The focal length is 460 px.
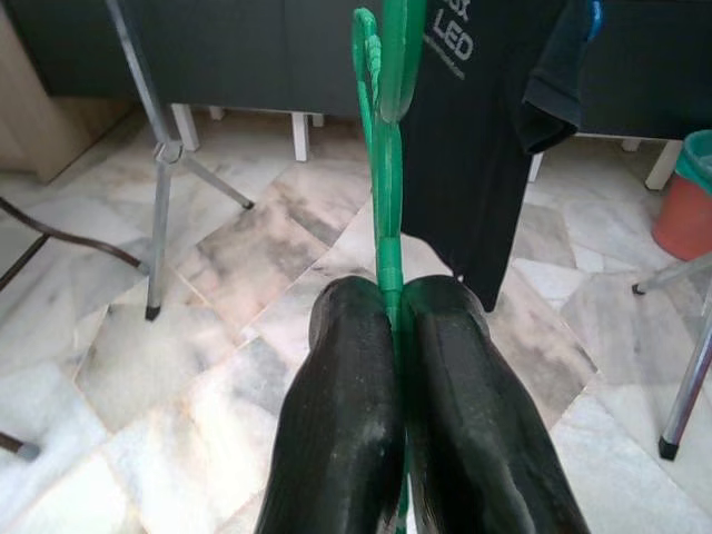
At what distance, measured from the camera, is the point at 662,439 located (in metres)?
0.838

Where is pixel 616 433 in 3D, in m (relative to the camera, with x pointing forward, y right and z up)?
(0.858, 0.493, -0.321)

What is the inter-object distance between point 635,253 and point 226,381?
109.5cm

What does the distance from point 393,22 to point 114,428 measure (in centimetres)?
98.4

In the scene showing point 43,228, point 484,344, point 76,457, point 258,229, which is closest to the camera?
point 484,344

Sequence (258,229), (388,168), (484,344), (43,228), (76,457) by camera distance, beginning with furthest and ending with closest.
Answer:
(258,229), (43,228), (76,457), (388,168), (484,344)

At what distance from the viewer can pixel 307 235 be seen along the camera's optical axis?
1.258 meters

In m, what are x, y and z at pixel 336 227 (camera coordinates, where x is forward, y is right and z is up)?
(1.283, -0.065, 0.108)

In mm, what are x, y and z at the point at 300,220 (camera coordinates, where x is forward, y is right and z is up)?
(1302, -169, 129)

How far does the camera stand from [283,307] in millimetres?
1070

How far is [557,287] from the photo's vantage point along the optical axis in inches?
44.13

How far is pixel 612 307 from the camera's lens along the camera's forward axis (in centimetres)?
107.8

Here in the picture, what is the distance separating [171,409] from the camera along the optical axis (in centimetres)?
88.6

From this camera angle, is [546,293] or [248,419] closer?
[248,419]

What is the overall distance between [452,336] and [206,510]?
84.3cm

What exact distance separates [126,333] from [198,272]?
0.226 m

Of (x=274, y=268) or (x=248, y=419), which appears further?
(x=274, y=268)

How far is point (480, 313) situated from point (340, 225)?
1.219m

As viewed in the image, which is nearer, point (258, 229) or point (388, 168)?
point (388, 168)

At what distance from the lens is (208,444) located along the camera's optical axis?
83.7 cm

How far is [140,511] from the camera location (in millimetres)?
758

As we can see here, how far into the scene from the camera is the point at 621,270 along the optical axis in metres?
1.165

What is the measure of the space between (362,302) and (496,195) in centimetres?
62.3
